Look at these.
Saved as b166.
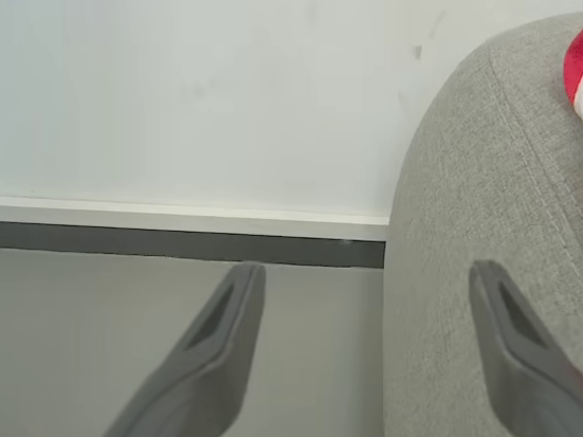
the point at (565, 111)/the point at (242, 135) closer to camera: point at (565, 111)
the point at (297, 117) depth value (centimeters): 48.8
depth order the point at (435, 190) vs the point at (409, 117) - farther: point at (409, 117)
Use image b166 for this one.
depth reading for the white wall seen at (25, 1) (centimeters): 46.8
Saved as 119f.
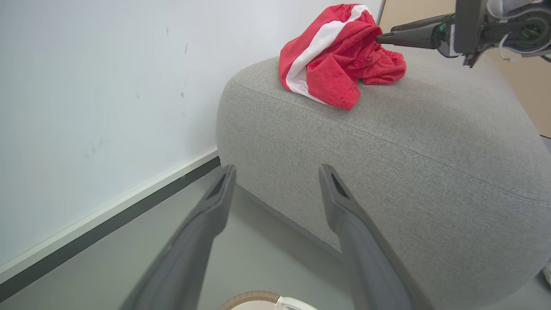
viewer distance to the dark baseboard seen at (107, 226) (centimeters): 44.2
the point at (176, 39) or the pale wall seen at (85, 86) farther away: point at (176, 39)
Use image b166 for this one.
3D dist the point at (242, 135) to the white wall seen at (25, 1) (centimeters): 19.8
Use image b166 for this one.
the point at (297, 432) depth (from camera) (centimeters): 43.1
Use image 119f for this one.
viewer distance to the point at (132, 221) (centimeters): 48.3
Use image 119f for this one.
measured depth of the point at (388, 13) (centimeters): 105.8
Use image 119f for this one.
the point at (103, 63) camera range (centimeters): 33.0
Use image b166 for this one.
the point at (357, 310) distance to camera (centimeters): 53.4
